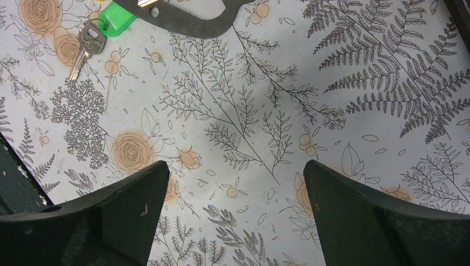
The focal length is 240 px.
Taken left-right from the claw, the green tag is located 98 millimetres left.
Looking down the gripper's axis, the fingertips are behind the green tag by 116 millimetres.
